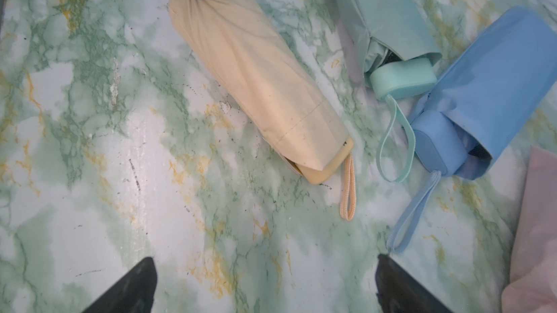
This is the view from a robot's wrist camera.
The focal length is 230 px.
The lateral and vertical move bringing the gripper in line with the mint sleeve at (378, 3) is 10.0 cm right and 10.0 cm up.
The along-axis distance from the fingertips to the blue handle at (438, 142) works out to 10.5 cm.
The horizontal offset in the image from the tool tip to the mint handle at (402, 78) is 12.0 cm right.
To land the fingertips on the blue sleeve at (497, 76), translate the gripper 20.1 cm right, 4.8 cm up and 13.4 cm forward.
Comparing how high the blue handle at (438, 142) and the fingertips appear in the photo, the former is higher.
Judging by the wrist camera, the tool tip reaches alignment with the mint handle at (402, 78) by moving up.
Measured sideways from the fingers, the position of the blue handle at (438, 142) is 14.5 cm right.
